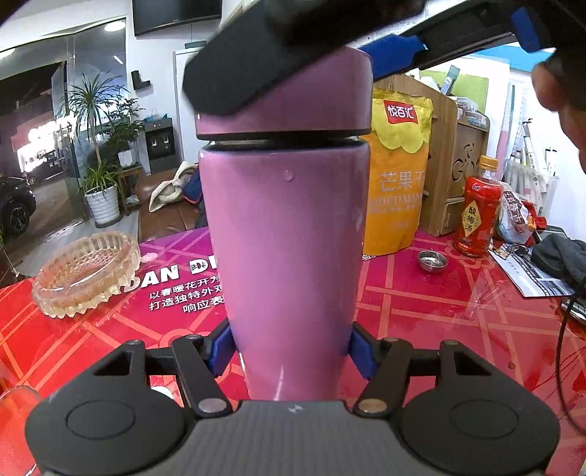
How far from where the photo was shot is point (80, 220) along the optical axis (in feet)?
8.562

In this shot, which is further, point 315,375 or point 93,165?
point 93,165

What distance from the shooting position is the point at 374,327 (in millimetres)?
275

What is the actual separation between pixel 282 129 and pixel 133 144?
3.268 m

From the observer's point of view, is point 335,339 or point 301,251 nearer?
point 301,251

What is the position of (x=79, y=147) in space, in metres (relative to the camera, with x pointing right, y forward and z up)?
(-2.439, 2.222, 1.286)

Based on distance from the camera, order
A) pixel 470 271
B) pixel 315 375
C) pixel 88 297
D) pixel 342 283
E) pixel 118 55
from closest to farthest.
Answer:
pixel 342 283, pixel 315 375, pixel 88 297, pixel 470 271, pixel 118 55

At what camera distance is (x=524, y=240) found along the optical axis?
1.295ft

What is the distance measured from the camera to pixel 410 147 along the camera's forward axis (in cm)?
32.7

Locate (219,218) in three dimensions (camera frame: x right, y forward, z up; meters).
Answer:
(-0.023, 0.081, 0.013)

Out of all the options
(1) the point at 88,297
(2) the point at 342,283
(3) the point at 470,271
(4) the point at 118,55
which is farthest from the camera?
(4) the point at 118,55

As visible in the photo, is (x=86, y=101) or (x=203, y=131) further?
(x=86, y=101)

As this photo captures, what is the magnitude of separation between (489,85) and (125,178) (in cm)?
318.4

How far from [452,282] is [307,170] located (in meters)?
0.343

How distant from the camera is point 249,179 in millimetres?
69

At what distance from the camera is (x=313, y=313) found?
93 mm

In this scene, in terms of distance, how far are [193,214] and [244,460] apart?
161.0 centimetres

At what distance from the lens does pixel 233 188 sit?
72 mm

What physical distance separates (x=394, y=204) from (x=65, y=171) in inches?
140.88

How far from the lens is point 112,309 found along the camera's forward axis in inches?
11.71

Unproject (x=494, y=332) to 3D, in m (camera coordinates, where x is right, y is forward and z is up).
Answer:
(0.233, 0.246, -0.084)

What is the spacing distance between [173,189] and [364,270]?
1.609m

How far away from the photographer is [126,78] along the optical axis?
210.9cm
